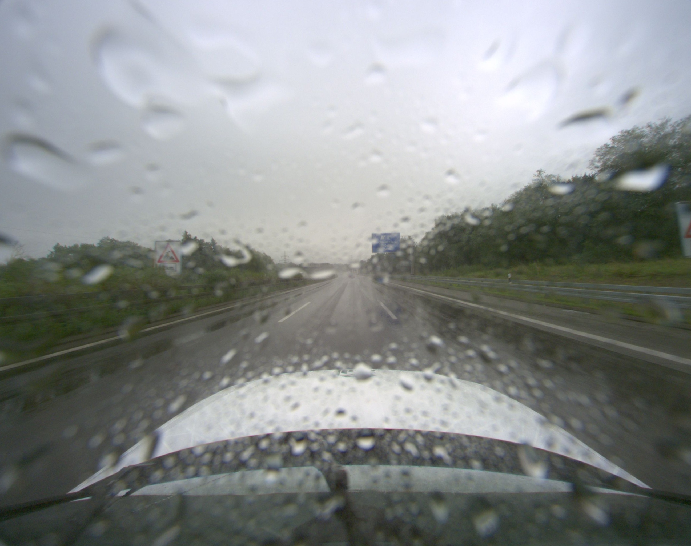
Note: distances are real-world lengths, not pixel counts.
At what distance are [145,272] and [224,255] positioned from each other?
3373 mm

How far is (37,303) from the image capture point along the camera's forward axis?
6.39 m

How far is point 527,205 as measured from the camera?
3313 cm

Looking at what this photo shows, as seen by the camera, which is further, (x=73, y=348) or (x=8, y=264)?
(x=8, y=264)

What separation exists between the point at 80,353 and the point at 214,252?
681 cm

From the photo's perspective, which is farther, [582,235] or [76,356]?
[582,235]

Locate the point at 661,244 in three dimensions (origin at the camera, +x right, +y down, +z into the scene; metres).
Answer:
(9.49, -0.82, 7.90)

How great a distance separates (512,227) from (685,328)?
29.7 metres

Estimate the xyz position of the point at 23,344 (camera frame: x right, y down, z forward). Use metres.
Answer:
(-7.40, 1.63, 5.86)

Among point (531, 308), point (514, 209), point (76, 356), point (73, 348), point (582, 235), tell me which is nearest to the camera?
point (73, 348)

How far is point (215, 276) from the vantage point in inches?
555

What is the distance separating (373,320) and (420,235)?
18.2 meters

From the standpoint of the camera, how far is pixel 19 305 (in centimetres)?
633

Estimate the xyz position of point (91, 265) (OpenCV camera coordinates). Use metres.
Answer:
(-10.85, -0.25, 10.83)

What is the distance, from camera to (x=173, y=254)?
12293 mm

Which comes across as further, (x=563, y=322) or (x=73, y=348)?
(x=563, y=322)

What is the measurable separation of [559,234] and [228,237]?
117ft

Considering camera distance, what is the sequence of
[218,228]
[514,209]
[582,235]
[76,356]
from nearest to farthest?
[76,356], [218,228], [582,235], [514,209]

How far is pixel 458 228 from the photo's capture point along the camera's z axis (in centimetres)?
5274

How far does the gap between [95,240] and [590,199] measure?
118 feet

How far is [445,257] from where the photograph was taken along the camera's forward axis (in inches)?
2166

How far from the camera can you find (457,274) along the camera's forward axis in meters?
34.4

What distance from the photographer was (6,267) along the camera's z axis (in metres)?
6.01
